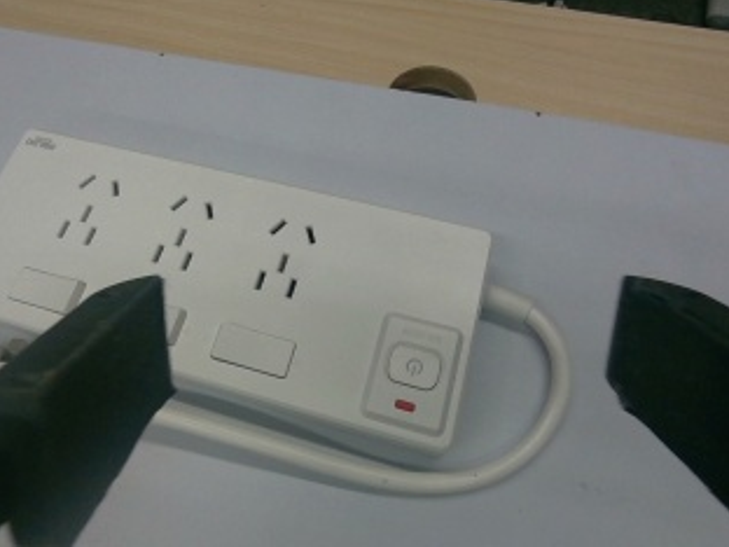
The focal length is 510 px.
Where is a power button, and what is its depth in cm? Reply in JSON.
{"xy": [414, 363], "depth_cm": 17.7}
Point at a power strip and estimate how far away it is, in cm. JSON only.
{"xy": [325, 284], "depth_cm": 19.2}
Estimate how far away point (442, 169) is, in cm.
23.5
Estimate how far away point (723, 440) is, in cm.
7.4
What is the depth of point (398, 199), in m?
0.23
